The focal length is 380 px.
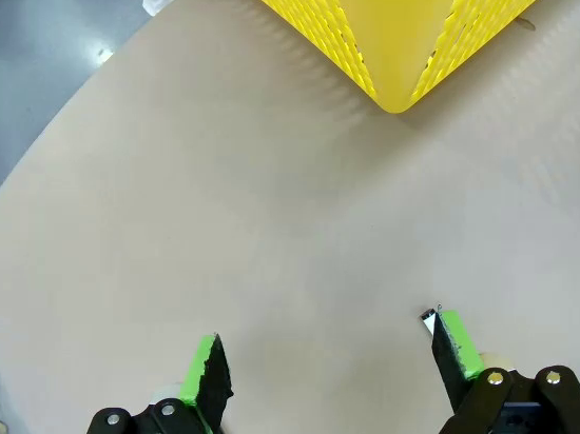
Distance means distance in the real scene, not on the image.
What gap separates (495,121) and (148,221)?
0.265 meters

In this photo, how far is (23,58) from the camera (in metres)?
1.638

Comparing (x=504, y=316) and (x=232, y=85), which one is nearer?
(x=504, y=316)

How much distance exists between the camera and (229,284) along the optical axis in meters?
0.260

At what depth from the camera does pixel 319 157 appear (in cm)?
25.7

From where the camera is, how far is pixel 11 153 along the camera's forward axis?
5.036 feet

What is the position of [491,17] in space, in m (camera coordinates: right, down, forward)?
(0.113, -0.112, 0.173)

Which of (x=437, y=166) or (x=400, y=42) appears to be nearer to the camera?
(x=400, y=42)

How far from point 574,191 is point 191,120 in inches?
11.34

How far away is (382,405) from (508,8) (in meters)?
0.266

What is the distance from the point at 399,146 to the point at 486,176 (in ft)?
0.206

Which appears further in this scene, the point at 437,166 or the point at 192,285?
the point at 192,285

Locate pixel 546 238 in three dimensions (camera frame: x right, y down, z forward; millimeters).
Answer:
(171, 15, 214)

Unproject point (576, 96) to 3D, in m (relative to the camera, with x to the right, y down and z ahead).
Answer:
(0.214, -0.089, 0.218)

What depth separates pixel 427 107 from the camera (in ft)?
0.801

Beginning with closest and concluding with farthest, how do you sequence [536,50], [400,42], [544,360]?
[400,42], [544,360], [536,50]

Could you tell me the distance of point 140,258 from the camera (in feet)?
0.916

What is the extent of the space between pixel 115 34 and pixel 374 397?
176.2cm

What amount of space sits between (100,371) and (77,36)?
1.842 m

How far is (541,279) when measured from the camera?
0.695ft

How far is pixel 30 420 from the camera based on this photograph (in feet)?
0.959

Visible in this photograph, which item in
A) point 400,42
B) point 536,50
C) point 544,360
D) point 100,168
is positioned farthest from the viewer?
point 100,168

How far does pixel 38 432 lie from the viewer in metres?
0.288
